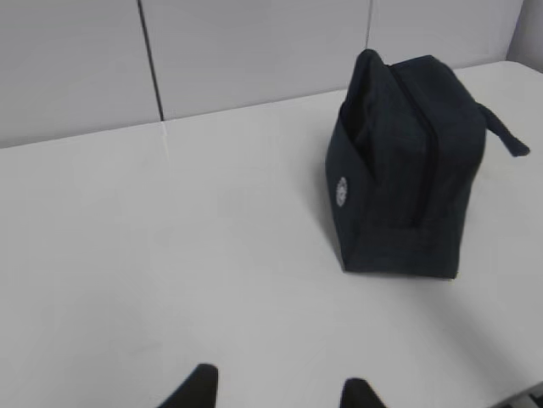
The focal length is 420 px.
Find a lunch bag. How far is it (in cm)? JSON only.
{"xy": [402, 171], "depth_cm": 34.0}
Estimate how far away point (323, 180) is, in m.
0.512
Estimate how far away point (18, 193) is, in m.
0.490
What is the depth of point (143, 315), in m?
0.377
